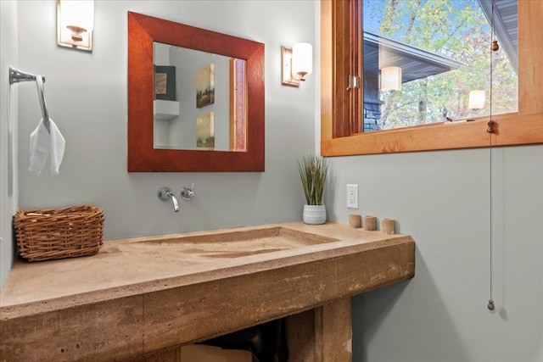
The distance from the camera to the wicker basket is 150 centimeters.
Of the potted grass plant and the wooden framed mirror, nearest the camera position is the wooden framed mirror.
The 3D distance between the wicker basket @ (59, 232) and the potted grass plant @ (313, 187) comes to 128 centimeters.
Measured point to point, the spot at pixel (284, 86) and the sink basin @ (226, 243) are 93 centimeters apart.
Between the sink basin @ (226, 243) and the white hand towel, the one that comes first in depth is the white hand towel.
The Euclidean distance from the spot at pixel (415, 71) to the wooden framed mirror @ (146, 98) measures 129 centimeters.
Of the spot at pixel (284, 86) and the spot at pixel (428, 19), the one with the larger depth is the spot at pixel (284, 86).
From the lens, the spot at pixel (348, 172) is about 225 centimeters away.
